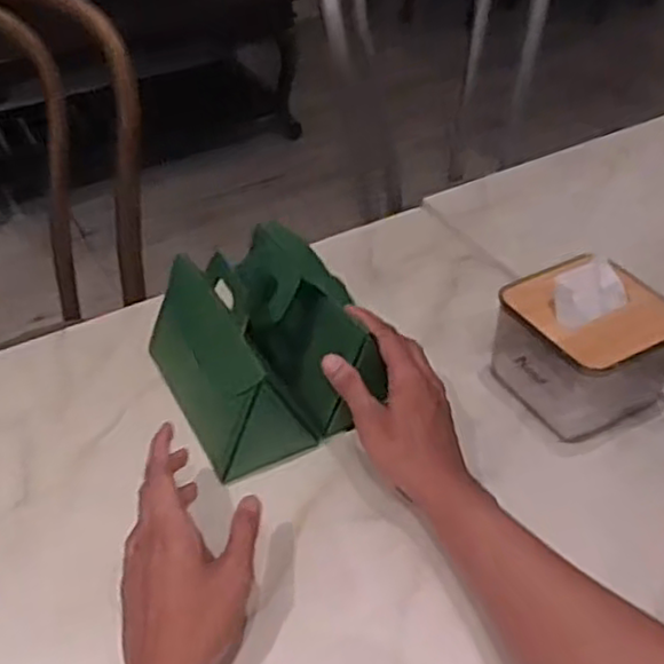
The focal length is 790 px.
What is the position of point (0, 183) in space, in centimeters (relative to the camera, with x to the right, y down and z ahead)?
(-89.9, -40.2, 214.3)

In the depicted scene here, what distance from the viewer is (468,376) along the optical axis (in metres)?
0.676

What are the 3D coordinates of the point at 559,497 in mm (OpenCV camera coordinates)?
(165, 120, 578)

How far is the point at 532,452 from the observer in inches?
24.25

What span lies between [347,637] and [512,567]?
11.6cm

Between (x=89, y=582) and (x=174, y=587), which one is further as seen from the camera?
(x=89, y=582)

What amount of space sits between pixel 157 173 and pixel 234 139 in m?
0.251

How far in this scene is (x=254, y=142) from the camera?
7.723ft

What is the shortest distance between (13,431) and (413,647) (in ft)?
1.192

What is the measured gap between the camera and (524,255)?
0.806 metres

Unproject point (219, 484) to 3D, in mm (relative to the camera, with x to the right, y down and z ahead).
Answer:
(-86, 116, 599)

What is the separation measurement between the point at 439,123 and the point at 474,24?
164 mm

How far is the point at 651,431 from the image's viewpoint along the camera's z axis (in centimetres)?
62.7

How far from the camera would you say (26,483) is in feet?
1.990

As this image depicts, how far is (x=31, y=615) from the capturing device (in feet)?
1.751

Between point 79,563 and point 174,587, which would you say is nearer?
point 174,587

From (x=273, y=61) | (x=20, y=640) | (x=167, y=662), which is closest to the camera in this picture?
(x=167, y=662)

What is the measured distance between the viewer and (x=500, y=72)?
127.8cm

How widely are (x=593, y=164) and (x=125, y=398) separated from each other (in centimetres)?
60.5

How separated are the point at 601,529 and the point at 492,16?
917 mm

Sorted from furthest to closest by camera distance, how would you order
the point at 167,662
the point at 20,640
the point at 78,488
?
1. the point at 78,488
2. the point at 20,640
3. the point at 167,662

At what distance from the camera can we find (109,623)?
0.534 m
